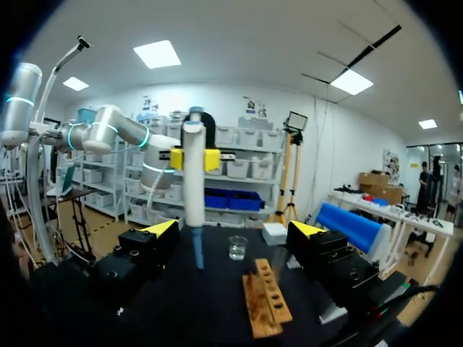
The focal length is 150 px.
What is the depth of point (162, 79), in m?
2.319
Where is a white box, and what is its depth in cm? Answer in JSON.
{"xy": [236, 169], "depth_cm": 188.3}
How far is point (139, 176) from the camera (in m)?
2.371
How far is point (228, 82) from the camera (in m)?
2.463
